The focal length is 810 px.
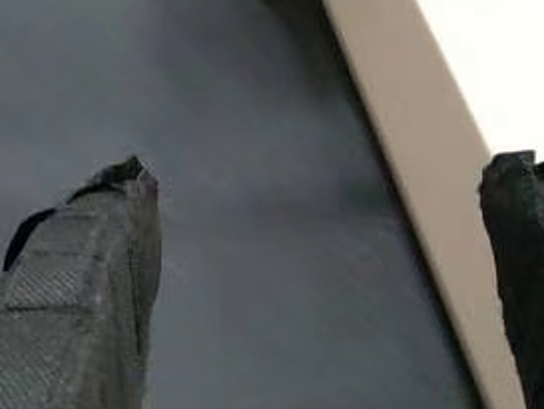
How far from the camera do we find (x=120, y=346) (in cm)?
7.9

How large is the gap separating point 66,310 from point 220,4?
4.98 inches

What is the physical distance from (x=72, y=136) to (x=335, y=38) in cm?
7.2

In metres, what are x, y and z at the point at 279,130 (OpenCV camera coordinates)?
(0.002, -0.016, 0.173)

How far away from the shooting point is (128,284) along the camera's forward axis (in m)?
0.085

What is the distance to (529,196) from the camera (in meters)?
0.090

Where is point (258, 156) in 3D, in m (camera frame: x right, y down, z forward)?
(-0.003, -0.010, 0.167)

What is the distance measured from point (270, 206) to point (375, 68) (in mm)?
44

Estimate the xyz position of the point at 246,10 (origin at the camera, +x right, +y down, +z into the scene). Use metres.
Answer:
(-0.006, -0.046, 0.186)

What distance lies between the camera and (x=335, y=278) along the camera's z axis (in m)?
0.159

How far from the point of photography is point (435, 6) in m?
0.175

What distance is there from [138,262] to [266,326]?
61 mm

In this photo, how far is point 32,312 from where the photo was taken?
7.1 centimetres

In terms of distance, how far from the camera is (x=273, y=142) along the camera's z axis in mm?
170

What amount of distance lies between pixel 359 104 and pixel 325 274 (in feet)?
0.150

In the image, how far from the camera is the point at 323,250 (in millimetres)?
161

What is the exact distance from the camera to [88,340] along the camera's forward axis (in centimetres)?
6.9
